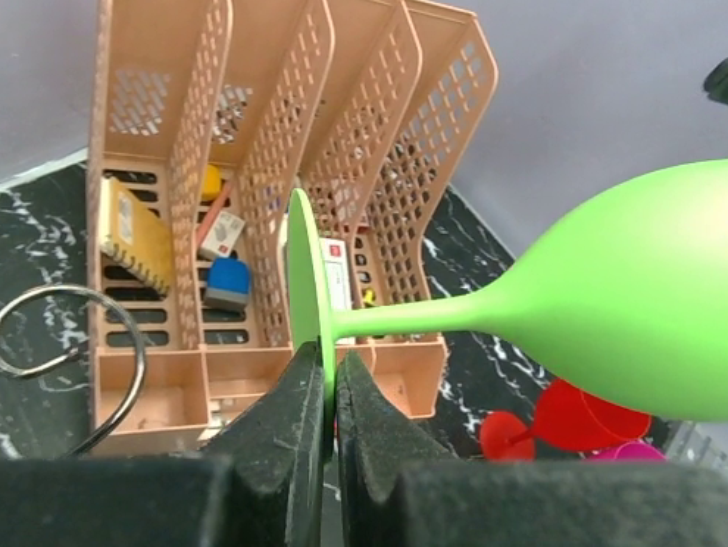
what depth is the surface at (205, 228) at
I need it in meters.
0.611 meters from the camera.

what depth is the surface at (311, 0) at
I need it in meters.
0.479 meters from the camera.

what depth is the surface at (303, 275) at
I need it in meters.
0.160 meters from the camera.

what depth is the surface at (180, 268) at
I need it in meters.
0.555 meters from the camera.

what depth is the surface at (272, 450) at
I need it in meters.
0.079 meters from the camera.

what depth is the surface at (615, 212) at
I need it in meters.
0.159 meters from the camera.

